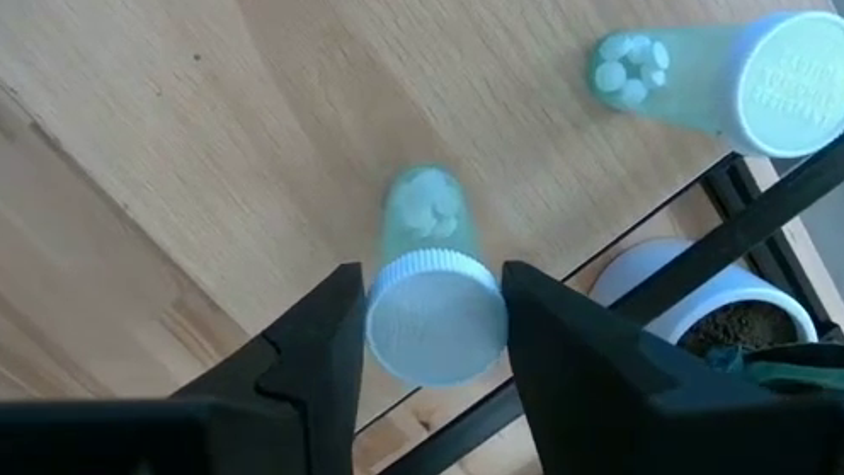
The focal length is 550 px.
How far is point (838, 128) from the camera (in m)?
0.102
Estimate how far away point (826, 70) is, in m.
0.099
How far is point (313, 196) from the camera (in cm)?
15.7
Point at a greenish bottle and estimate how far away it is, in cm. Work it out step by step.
Location: (426, 274)
Opposite edges: (376, 275), (492, 275)
Span in pixels = 492 − 376 = 116 px
Real span ≈ 2.0 cm
Depth = focal length × real span / span in pixels = 550 × 2.0 / 116 = 9.5 cm
